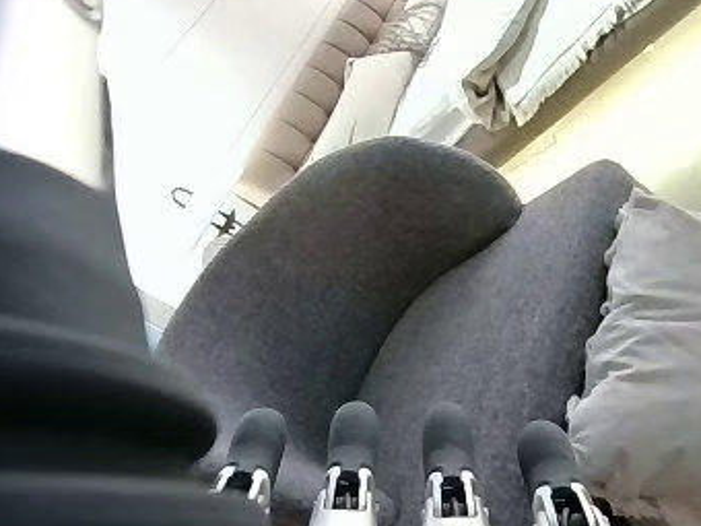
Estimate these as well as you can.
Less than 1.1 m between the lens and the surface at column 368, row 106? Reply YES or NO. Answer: NO
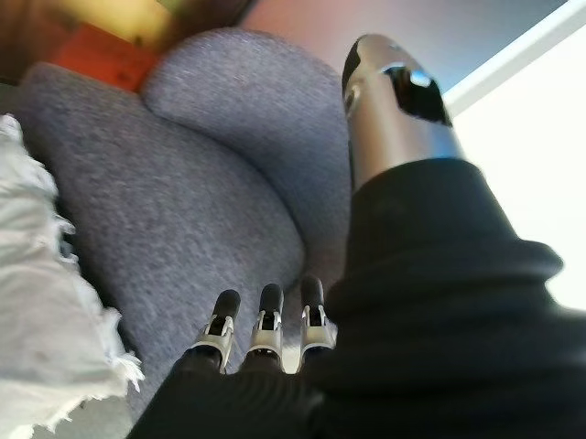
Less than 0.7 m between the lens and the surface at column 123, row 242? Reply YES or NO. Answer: YES
